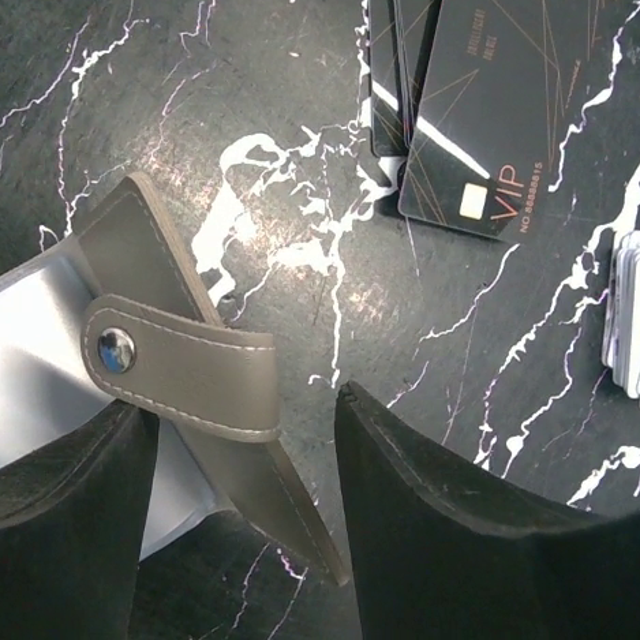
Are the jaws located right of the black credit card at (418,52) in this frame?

No.

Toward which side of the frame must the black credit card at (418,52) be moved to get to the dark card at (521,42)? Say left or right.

right

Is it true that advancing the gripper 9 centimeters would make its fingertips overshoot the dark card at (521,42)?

No.

